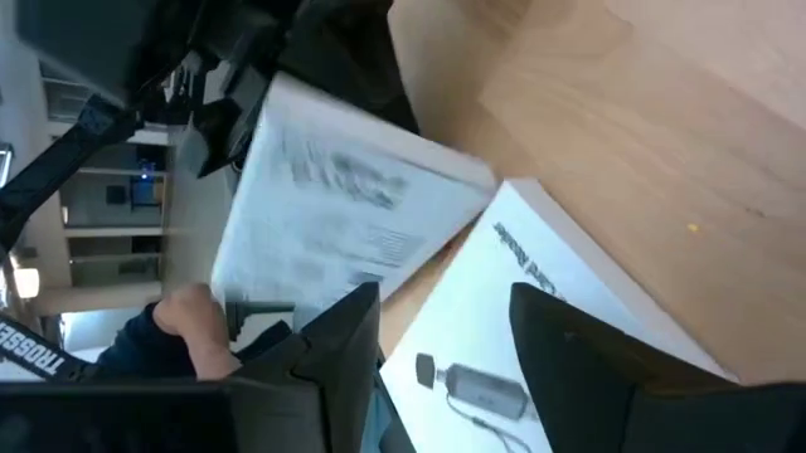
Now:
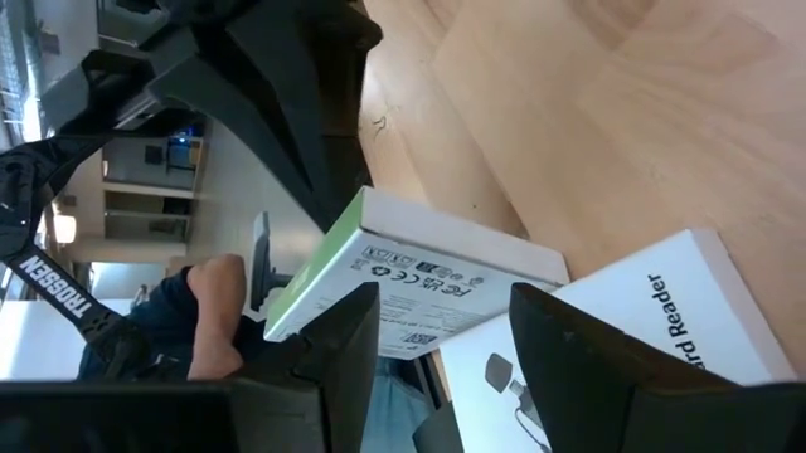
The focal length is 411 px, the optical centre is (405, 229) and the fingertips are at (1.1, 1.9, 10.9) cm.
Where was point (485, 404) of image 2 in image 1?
[420, 396]
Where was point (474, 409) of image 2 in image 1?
[411, 404]
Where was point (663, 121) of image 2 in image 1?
[552, 110]
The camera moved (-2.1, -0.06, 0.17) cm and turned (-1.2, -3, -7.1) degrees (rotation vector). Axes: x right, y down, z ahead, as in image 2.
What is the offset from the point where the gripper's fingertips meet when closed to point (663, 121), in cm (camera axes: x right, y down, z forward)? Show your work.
In image 1: (552, 110)
Lens distortion: small
Corrected for the turn = (552, 110) rotated by (1.2, 3, 7.1) degrees = (592, 119)
Shift in x = 592 - 663 = -71 px
Pixels from centre = 592 - 405 = 187 px
Depth = (focal length * move right - pixels from centre * move ahead) / shift = (411 * (-2.1) - 187 * 0.17) / (-71) = (-863.1 - 31.79) / (-71) = -894.89 / (-71) = 12.6 cm
Right of the camera = (x - centre x) * depth / focal length = (663 - 405) * 12.6 / 411 = 7.9 cm
Down from the camera = (y - centre y) * depth / focal length = (121 - 229) * 12.6 / 411 = -3.3 cm
Offset = (right, down, depth) - fingertips = (7.9, -3.3, 12.6) - (1.1, 1.9, 10.9) = (6.8, -5.2, 1.7) cm
Would the fingertips close on that exact spot? no
